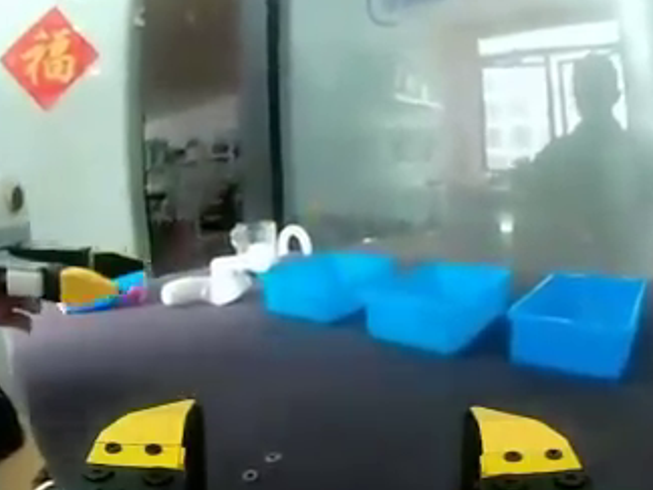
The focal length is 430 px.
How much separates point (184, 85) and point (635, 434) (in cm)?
160.4

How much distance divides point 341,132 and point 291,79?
0.701ft

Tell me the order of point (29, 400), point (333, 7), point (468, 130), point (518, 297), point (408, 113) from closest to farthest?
1. point (29, 400)
2. point (518, 297)
3. point (468, 130)
4. point (408, 113)
5. point (333, 7)

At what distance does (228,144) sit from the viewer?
132.9 centimetres

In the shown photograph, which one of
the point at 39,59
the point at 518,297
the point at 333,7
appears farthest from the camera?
the point at 39,59

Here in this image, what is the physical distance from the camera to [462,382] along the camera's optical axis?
34.2 centimetres

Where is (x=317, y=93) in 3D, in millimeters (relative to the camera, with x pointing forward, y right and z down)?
(941, -22, -347)

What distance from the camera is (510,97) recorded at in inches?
25.42

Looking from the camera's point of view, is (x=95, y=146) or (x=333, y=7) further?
(x=95, y=146)

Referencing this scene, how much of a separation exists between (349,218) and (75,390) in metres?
0.698

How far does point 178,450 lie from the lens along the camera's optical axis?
0.083 meters

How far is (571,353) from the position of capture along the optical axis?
0.318m

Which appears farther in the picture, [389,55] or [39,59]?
[39,59]

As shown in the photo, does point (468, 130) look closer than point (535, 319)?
No

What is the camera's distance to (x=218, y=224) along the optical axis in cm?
151.9

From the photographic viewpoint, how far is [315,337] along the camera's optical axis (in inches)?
18.64

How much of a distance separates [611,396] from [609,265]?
39.6cm

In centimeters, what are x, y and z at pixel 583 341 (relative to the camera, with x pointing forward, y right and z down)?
(30.7, 21.4, 8.6)

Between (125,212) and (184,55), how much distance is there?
0.705m

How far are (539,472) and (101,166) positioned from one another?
1843 mm

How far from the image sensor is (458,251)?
2.540ft

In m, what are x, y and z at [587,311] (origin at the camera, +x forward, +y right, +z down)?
(0.421, 0.297, 0.082)

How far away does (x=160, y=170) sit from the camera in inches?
65.49
